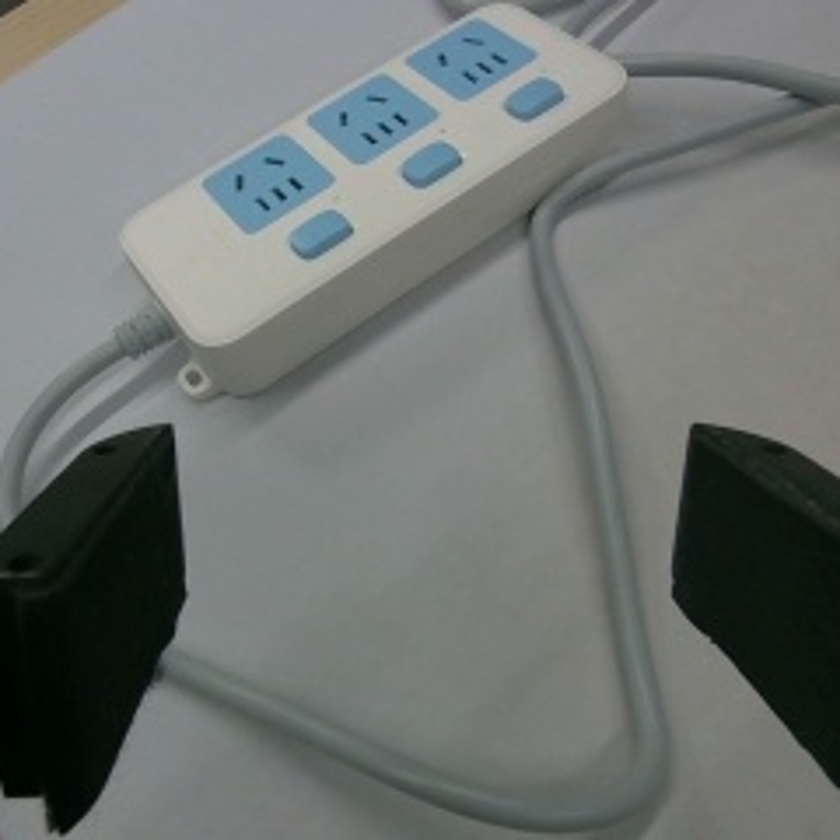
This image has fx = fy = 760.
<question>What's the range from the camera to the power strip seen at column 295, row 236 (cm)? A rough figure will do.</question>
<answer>23</answer>
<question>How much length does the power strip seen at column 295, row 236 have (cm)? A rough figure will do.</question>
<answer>17</answer>
